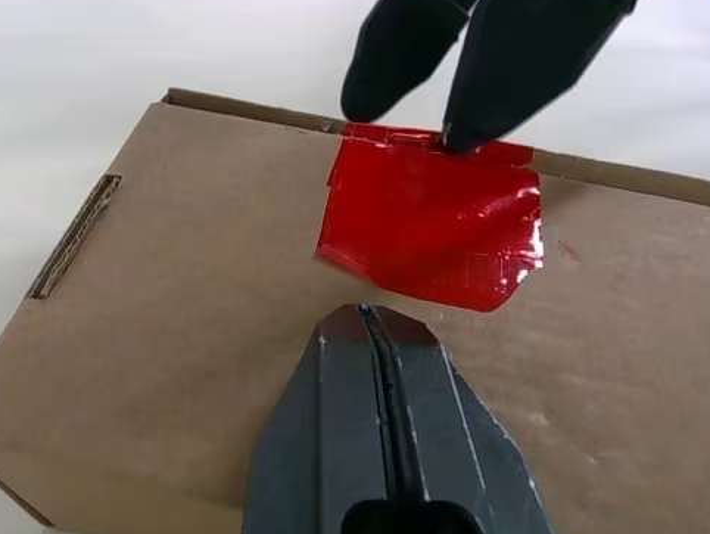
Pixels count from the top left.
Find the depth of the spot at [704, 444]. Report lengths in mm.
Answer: 96 millimeters
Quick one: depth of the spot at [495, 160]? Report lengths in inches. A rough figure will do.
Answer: 6 inches
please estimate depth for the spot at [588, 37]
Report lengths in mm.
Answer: 111 millimeters
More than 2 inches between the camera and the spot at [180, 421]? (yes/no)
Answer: yes
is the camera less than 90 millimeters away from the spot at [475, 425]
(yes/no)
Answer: yes
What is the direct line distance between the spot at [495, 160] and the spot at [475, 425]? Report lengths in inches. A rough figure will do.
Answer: 4 inches
